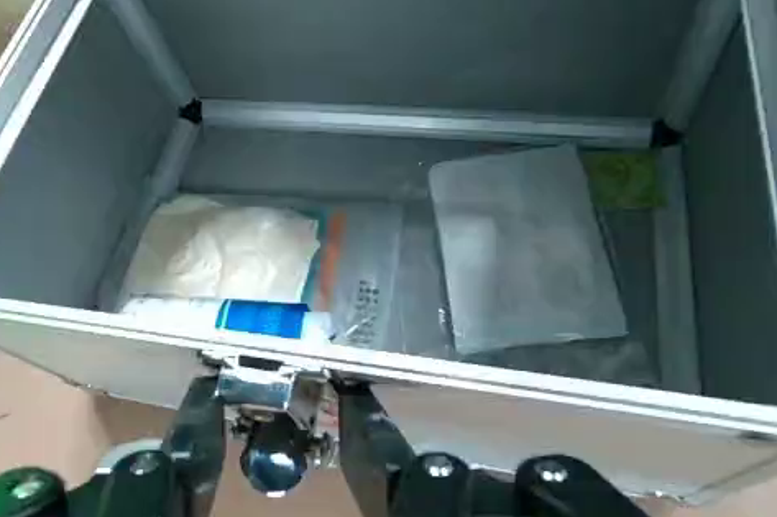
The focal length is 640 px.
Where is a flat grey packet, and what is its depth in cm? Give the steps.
Pixel: (526, 255)
Edges: (445, 262), (602, 237)
Size in the image = √((602 − 445)² + (262 − 237)²) = 159 px
Physical size ≈ 6.5 cm
Distance from the camera = focal length × physical size ÷ size in the image = 640 × 6.5 ÷ 159 = 26.2 cm
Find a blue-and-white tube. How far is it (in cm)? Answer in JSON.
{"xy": [263, 317], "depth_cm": 24.6}
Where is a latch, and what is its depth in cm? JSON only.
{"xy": [276, 398], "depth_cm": 14.5}
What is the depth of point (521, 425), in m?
0.154
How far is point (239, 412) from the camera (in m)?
0.156
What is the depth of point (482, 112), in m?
0.299
